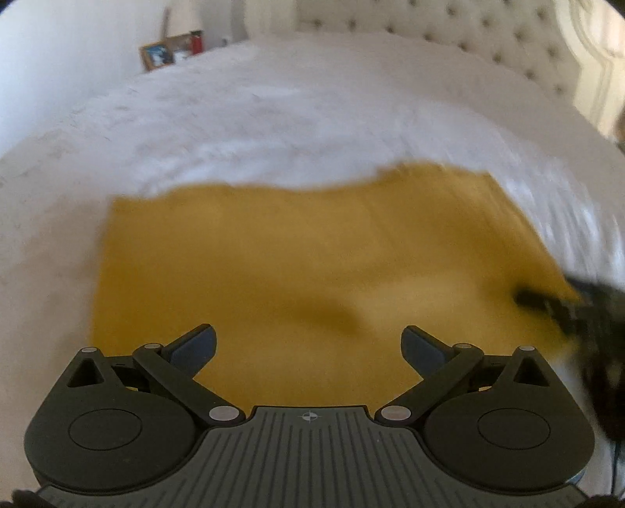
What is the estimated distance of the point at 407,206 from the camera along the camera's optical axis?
0.894 ft

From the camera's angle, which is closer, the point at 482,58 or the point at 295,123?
the point at 295,123

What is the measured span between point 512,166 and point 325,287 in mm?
417

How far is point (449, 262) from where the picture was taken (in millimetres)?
225

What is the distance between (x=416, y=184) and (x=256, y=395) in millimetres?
265

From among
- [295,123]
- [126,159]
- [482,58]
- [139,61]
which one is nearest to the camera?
[126,159]

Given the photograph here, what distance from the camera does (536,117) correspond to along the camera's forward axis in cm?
56.1

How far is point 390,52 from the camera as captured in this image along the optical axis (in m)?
0.747

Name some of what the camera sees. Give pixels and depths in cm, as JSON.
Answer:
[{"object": "mustard-yellow knitted garment", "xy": [305, 254], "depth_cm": 22.4}, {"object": "white bedspread", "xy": [273, 117], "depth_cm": 40.3}]

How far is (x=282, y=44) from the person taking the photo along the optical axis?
0.836m

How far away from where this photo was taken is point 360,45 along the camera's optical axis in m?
0.792

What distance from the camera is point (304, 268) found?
8.45 inches

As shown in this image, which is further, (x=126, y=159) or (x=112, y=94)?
(x=112, y=94)

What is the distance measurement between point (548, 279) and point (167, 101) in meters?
0.668

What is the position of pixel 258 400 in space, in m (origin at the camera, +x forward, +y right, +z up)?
(0.151, -0.027, -0.072)

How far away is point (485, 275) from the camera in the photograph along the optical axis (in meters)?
0.219

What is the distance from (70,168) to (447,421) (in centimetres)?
50.1

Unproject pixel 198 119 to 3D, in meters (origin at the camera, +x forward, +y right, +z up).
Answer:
(0.398, -0.170, 0.235)
